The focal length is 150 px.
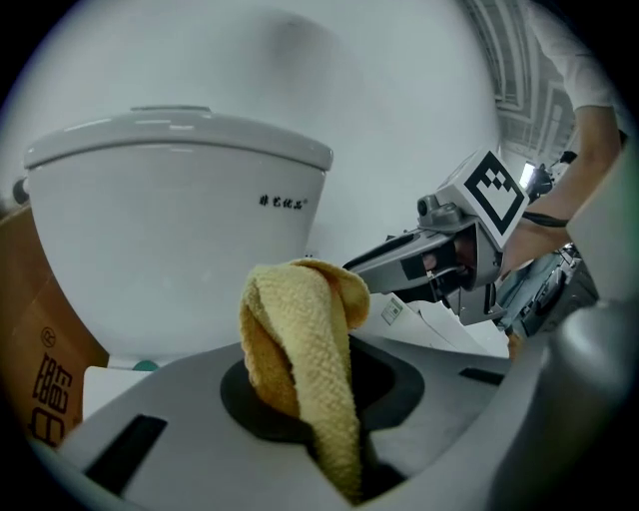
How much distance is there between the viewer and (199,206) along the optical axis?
0.345 ft

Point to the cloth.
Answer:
[306, 339]

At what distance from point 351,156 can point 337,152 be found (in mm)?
49

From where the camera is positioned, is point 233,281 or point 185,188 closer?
point 185,188

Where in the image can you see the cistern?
(169, 231)

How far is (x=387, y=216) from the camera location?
0.573 meters

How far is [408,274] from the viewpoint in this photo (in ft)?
0.371

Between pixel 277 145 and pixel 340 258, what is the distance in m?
0.484

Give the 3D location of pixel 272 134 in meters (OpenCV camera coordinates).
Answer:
(-0.040, -0.102, 0.103)

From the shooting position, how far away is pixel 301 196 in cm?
15.0

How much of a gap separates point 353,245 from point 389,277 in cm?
45.1

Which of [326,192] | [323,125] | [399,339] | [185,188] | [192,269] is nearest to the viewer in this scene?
[185,188]

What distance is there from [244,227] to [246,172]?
0.051 m

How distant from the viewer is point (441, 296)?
0.472ft

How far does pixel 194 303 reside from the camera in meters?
0.147

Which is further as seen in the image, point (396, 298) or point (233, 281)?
point (396, 298)

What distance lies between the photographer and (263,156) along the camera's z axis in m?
0.111

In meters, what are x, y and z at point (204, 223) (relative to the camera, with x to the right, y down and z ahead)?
(-0.103, -0.029, 0.115)

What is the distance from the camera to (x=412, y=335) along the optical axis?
1.530ft
